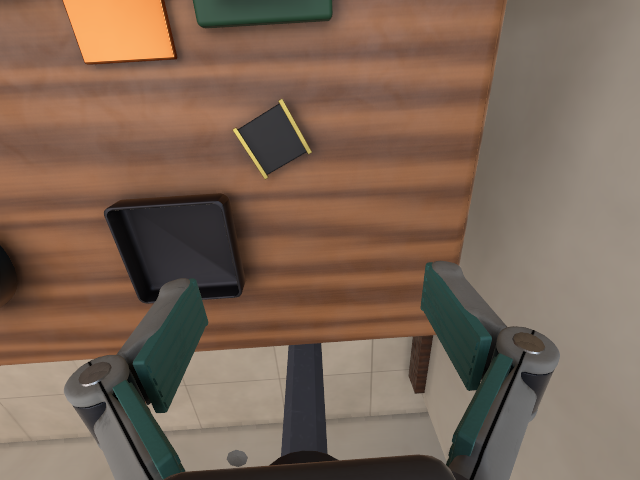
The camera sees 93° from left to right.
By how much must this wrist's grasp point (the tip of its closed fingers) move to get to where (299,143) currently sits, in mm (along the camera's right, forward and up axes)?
(-19, 186, 125)

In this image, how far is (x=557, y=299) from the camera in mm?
642

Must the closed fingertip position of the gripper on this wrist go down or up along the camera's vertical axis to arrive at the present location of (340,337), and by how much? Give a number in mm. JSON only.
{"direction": "down", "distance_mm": 125}

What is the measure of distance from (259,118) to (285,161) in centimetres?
5.0

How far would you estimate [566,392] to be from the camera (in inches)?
24.98

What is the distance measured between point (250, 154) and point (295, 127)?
55 millimetres

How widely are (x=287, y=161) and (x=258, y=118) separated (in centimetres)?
5.1

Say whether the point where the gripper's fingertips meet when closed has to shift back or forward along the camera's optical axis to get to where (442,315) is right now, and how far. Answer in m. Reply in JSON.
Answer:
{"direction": "back", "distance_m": 0.020}

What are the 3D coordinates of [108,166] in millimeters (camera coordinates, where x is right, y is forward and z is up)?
(-232, 333, 81)

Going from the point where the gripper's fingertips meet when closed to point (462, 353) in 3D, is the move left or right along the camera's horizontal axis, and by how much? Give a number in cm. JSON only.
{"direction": "right", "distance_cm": 5.1}

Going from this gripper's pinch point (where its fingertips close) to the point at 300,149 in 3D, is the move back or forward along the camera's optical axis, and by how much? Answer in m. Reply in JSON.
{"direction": "forward", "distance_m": 0.189}

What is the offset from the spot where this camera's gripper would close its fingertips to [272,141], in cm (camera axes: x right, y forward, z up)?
(-4.7, 18.4, 12.6)

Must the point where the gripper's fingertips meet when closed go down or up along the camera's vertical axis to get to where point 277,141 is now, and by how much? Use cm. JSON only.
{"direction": "up", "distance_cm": 12.6}

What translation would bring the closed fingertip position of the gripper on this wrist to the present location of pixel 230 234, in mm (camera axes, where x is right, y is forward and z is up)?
(-99, 212, 29)

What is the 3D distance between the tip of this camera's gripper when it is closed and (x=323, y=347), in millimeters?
1498

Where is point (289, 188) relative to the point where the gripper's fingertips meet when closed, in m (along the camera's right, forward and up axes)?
(-0.032, 0.218, 0.083)

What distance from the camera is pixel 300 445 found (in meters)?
0.584

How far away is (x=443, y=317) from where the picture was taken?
114 millimetres

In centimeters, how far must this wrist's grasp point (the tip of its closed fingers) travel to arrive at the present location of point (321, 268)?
27.0

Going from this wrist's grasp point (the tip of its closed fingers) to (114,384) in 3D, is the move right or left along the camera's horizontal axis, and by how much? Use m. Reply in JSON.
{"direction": "left", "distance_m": 0.053}
